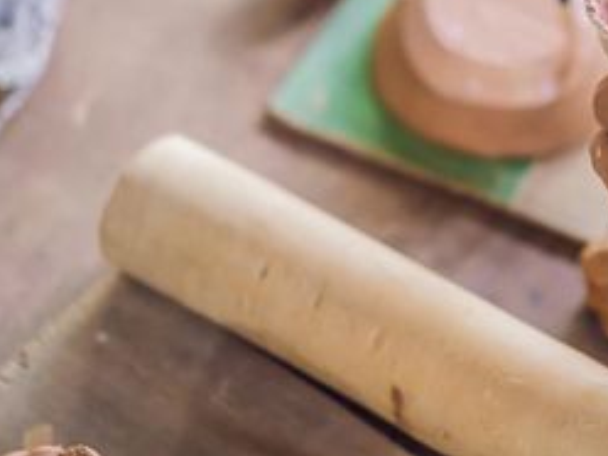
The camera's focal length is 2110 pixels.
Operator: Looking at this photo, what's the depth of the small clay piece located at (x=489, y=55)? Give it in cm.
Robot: Roughly 93.8 cm.
